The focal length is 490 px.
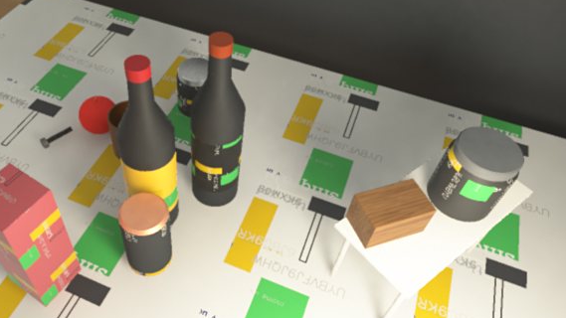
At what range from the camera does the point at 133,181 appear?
650 mm

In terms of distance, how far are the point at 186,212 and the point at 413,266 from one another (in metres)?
0.352

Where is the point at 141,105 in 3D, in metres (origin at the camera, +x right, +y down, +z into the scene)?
(-0.167, -0.063, 0.569)

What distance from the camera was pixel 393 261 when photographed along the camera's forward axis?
59.7 cm

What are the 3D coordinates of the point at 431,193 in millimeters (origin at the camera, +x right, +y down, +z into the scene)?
(184, 43, 651)

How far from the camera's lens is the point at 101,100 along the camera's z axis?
819 millimetres

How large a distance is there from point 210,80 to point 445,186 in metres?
0.313

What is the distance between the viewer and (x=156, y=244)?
25.03 inches

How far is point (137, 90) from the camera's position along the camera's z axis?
0.551m

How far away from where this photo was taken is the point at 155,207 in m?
0.630

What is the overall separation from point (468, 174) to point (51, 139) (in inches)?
25.58

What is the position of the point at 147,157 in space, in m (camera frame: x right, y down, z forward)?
(-0.171, -0.002, 0.608)

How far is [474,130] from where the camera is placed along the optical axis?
0.612 meters

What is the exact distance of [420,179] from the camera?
683 mm

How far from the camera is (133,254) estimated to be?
649mm

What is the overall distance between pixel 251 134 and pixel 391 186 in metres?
0.354

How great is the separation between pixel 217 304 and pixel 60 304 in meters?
0.216
